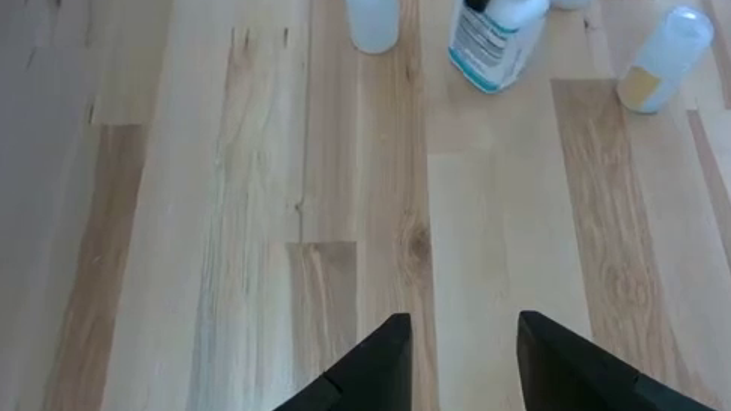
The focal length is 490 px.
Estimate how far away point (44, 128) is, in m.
0.305
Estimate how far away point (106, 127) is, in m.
0.307
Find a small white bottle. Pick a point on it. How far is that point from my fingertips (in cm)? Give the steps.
Where the fingertips would meet: at (465, 337), depth: about 11.0 cm
Small white bottle: at (677, 44), depth: about 27.6 cm
Ahead = object depth - fingertip depth = 27.6 - 11.0 = 16.6 cm
Right of the fingertips: about 13.7 cm
Down from the fingertips: about -13.8 cm
Distance = sqrt(ahead^2 + right^2 + down^2) = sqrt(16.6^2 + 13.7^2 + (-13.8)^2) = 25.6 cm
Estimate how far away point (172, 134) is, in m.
0.307
